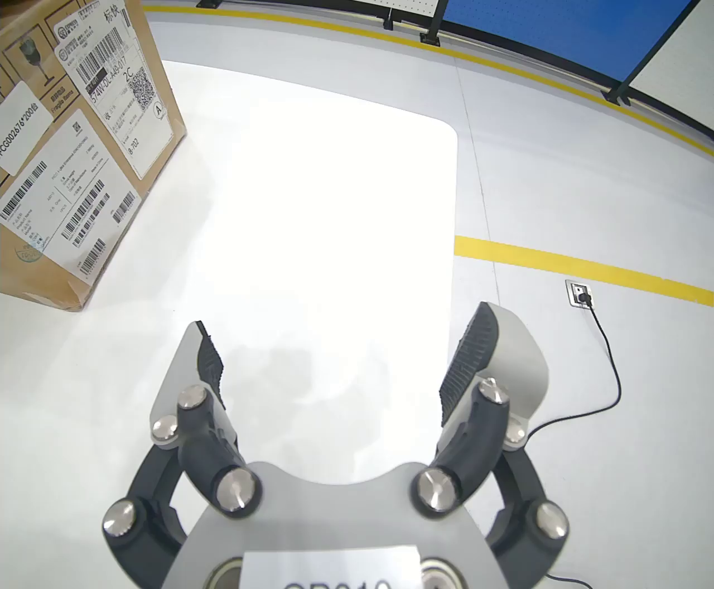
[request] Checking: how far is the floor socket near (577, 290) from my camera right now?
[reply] 102.3 cm
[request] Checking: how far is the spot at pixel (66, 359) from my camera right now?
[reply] 20.4 cm
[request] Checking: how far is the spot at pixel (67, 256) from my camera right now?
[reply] 19.9 cm
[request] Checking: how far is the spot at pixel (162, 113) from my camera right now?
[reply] 26.2 cm
